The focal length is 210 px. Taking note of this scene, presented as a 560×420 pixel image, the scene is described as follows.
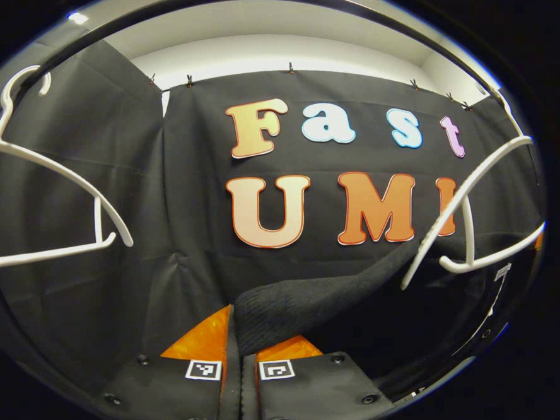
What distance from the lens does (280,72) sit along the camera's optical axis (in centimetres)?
81.8

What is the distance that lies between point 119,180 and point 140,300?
0.444 meters

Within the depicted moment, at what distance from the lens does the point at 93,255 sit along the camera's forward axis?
0.330 m

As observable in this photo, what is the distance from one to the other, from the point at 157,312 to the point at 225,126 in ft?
2.826

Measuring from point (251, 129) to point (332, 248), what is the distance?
595 mm

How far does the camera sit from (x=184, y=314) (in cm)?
61.9

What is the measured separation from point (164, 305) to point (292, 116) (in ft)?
3.172

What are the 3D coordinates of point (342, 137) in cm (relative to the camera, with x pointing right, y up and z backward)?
(25.8, 32.1, -73.5)

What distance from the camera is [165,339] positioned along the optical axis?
495 mm

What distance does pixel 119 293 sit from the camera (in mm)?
389

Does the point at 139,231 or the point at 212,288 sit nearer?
the point at 139,231

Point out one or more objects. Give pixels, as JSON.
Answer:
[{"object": "white hanger", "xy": [469, 229]}, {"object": "dark knit garment", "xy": [317, 295]}, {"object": "bare hanger", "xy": [54, 165]}]

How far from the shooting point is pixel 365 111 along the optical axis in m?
0.757

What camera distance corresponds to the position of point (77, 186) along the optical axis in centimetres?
30.5

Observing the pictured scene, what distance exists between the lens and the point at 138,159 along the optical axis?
567 millimetres

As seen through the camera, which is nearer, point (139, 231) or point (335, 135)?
point (139, 231)

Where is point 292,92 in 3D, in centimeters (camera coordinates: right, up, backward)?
(8.9, 61.3, -78.9)
